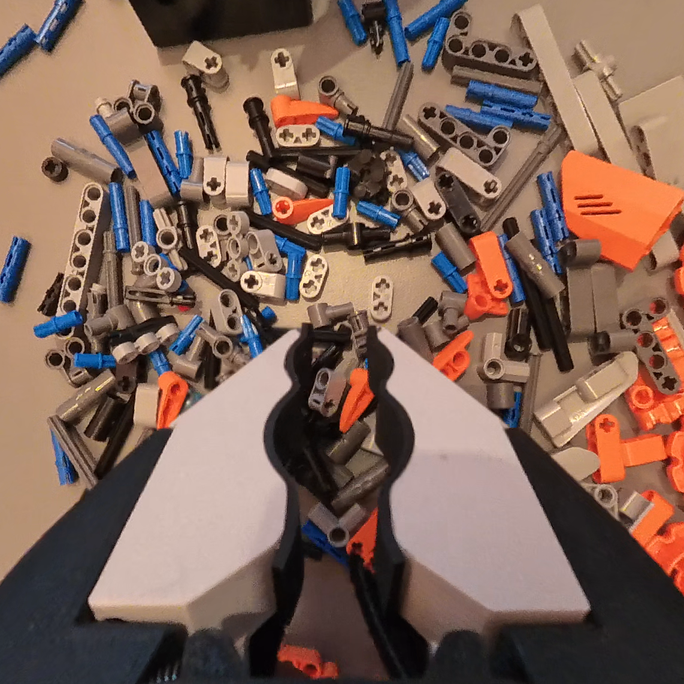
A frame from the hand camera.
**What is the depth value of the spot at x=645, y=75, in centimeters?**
~17.9 centimeters.

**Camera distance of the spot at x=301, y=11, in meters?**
~0.178 meters.

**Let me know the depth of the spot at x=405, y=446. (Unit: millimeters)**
~92 millimeters.

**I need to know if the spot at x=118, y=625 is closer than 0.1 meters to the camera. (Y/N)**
Y.

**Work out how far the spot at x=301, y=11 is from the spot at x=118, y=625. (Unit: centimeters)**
~19.1 centimeters.

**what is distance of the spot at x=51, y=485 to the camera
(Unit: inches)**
~6.7 inches.

